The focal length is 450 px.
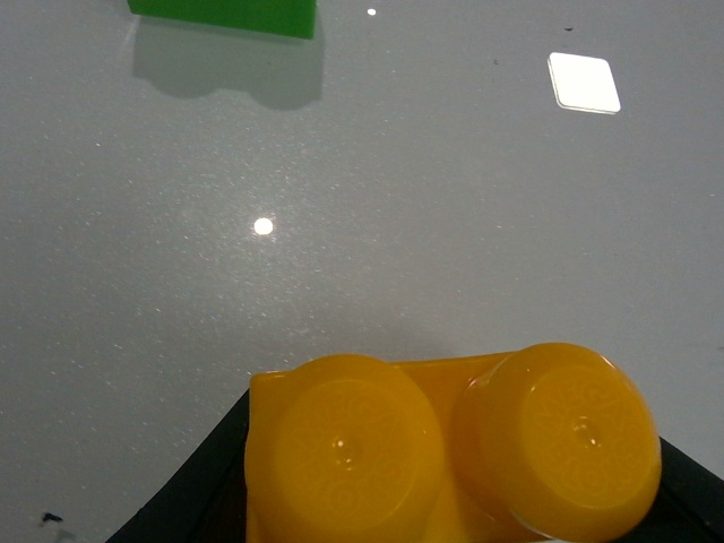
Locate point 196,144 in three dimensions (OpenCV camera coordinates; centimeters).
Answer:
(-5.2, -4.2, 14.1)

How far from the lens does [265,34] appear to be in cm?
16.3

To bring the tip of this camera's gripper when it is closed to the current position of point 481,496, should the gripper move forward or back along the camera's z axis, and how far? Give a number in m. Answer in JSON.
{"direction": "back", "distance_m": 0.035}

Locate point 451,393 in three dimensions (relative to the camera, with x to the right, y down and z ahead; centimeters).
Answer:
(1.5, 1.9, 7.4)

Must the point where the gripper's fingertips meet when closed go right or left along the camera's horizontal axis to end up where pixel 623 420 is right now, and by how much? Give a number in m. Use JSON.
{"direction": "right", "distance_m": 0.030}

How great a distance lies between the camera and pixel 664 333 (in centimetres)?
14.4

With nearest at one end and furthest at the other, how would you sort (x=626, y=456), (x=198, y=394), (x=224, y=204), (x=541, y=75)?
(x=626, y=456), (x=198, y=394), (x=224, y=204), (x=541, y=75)

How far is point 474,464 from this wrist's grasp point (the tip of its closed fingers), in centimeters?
3.7

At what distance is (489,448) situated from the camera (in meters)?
0.064

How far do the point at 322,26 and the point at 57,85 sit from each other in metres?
0.093

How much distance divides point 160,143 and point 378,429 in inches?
4.70

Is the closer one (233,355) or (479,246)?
(233,355)

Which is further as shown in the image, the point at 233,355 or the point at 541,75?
the point at 541,75

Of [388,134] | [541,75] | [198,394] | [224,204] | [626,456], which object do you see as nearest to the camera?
[626,456]

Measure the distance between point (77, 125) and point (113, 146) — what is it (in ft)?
0.044

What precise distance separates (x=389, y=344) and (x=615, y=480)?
0.235ft

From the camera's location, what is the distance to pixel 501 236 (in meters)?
0.148

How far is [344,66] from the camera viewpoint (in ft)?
0.538

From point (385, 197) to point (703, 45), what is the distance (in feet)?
0.594

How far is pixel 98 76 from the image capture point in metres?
0.144

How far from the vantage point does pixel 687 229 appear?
0.534 feet

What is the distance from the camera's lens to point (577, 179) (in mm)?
163

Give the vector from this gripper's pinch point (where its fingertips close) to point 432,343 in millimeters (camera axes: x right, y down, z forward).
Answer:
(11, -3, 28)

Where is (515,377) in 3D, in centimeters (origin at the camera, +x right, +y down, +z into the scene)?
(2.3, 1.5, 6.8)

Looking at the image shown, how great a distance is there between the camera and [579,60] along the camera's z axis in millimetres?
188

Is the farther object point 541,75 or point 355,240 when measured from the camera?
point 541,75
